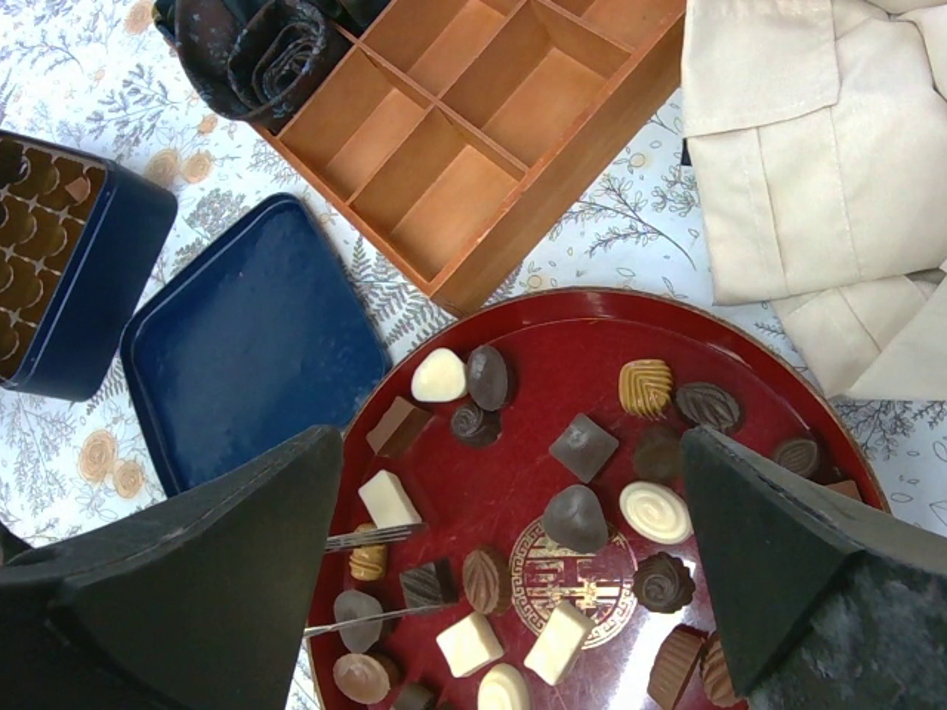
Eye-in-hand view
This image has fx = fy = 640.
[request] If the blue lid slid a bit rightward in the camera's view, would the room between it and the gripper become larger or smaller?
(A) smaller (B) larger
[reply] A
[request] If this photo were flipped vertically, would the blue lid appear on the right or left side of the gripper?
(A) left (B) right
[reply] A
